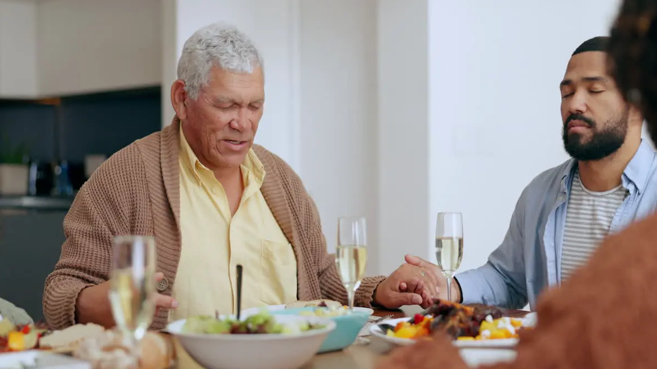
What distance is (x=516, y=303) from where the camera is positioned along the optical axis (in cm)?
248

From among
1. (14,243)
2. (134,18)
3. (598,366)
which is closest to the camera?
(598,366)

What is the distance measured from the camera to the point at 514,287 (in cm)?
247

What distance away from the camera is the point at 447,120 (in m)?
4.28

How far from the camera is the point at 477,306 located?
168cm

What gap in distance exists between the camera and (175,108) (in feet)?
7.86

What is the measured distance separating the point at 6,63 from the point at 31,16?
17.8 inches

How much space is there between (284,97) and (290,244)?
2.56 meters

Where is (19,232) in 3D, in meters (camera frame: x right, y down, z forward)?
(-1.12, 0.17, 3.01)

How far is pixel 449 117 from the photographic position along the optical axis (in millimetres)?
4291

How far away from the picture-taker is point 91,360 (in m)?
1.22

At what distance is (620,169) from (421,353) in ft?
5.04

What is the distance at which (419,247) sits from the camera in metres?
4.21

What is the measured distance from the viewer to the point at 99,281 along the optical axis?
201 cm

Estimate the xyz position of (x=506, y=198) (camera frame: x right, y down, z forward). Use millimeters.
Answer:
(952, 77, 4454)

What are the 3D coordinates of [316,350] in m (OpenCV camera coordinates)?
(-0.02, 0.27, 1.36)

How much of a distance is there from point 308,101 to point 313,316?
342cm

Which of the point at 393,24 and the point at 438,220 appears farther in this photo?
the point at 393,24

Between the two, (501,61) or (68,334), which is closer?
(68,334)

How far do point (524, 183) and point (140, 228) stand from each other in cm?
284

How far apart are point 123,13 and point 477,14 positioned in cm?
276

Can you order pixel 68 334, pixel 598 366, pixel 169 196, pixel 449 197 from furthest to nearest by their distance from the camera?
pixel 449 197 > pixel 169 196 > pixel 68 334 > pixel 598 366

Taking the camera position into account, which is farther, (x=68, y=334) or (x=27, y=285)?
(x=27, y=285)
